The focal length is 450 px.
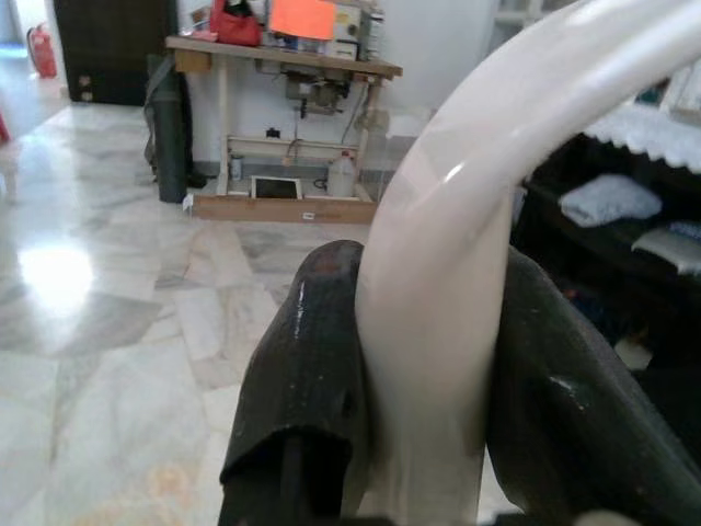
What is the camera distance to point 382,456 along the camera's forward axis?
2.68 inches

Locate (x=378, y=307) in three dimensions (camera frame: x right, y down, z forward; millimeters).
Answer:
(4, 7, 61)

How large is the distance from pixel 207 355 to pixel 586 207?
3.816 feet

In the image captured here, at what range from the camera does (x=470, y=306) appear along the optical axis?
60 mm

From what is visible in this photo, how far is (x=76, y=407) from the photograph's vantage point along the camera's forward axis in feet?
3.43

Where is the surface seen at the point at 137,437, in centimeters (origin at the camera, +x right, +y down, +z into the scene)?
(-48.0, 40.8, 99.5)

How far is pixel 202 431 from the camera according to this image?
1.03 meters

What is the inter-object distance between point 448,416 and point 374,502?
0.02 meters

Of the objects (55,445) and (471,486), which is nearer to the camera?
(471,486)

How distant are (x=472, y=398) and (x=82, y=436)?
1165 mm

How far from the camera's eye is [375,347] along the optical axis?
64mm

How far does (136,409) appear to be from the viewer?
106.0 centimetres

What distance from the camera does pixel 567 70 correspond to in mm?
80

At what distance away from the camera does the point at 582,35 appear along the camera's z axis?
77mm

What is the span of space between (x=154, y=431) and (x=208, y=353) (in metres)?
0.28

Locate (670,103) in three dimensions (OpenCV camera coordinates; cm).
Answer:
(89.9, -42.9, 124.8)

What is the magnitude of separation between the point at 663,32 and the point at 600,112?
0.02 meters

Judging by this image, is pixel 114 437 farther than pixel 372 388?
Yes

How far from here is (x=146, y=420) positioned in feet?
3.41

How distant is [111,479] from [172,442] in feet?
0.43
